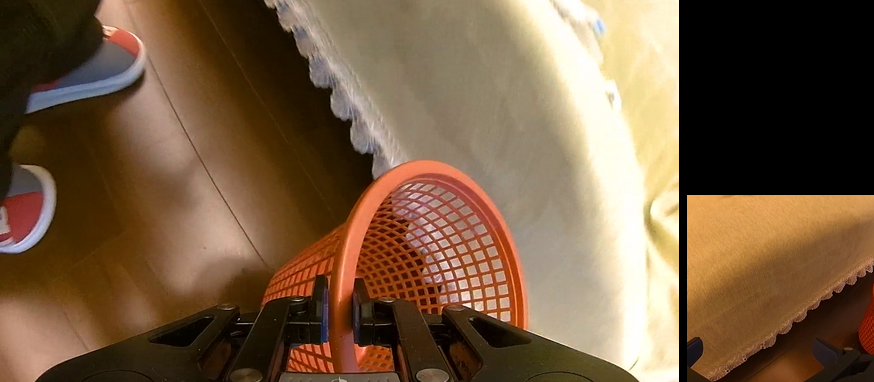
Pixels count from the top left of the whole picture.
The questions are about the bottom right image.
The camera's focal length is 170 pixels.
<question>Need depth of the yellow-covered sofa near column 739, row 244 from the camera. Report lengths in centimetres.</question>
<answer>About 20.6 cm.</answer>
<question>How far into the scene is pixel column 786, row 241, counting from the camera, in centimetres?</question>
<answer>About 23.0 cm.</answer>
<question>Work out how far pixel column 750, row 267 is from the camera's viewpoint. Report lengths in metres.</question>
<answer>About 0.211 m.</answer>
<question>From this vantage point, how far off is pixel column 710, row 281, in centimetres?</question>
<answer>About 18.9 cm.</answer>
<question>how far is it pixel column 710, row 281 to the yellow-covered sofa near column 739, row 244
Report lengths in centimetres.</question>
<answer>About 5.9 cm.</answer>
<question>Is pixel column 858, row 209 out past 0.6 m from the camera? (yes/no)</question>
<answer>No.</answer>
